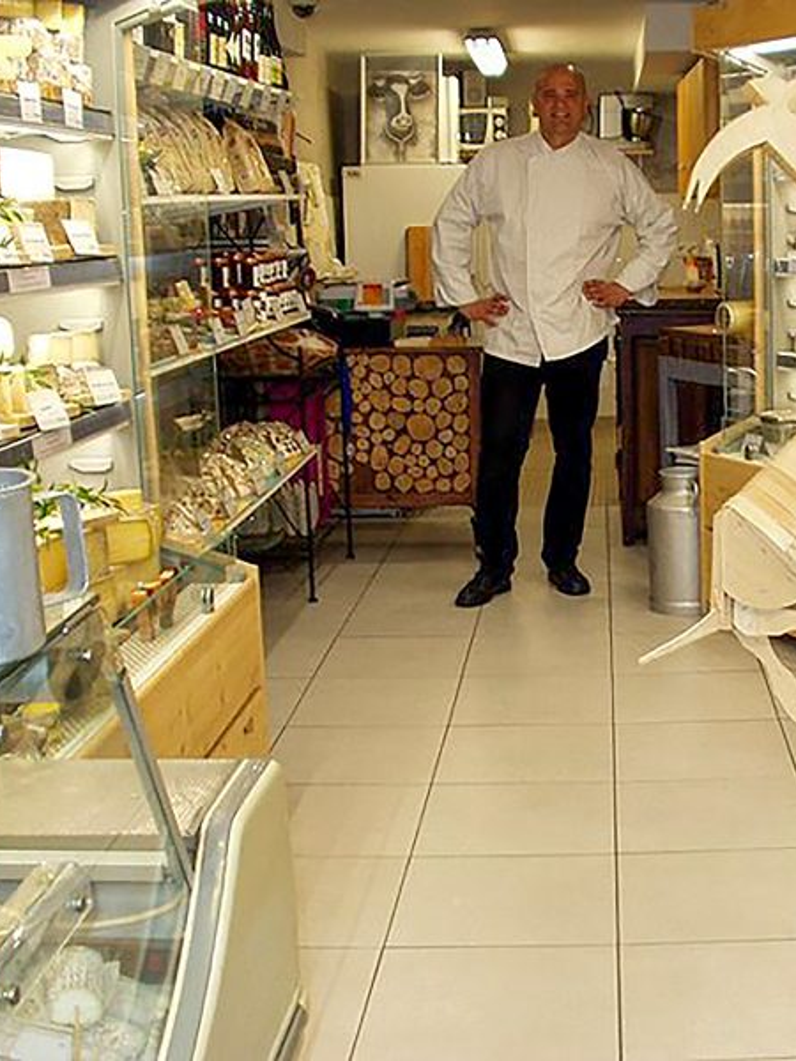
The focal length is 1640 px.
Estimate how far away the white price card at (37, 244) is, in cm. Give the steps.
Opposite edges: (26, 221), (41, 263)
True span: about 9.1 cm
Span in the image = sqrt((41 - 26)^2 + (263 - 221)^2) = 45 px
Depth = focal length * true span / span in the image = 1640 * 9.1 / 45 = 331.6 cm
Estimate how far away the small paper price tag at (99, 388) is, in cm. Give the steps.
Opposite edges: (95, 364), (110, 406)
True span: about 10.1 cm
Span in the image = sqrt((110 - 95)^2 + (406 - 364)^2) = 45 px
Depth = focal length * true span / span in the image = 1640 * 10.1 / 45 = 368.1 cm
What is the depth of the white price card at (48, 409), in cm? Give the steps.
Opposite edges: (40, 386), (54, 430)
True span: about 9.4 cm
Span in the image = sqrt((54 - 40)^2 + (430 - 386)^2) = 46 px
Depth = focal length * true span / span in the image = 1640 * 9.4 / 46 = 335.1 cm
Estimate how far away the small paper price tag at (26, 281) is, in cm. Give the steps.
Opposite edges: (7, 283), (51, 276)
True span: about 9.0 cm
Span in the image = sqrt((51 - 7)^2 + (283 - 276)^2) = 45 px
Depth = focal length * true span / span in the image = 1640 * 9.0 / 45 = 328.0 cm
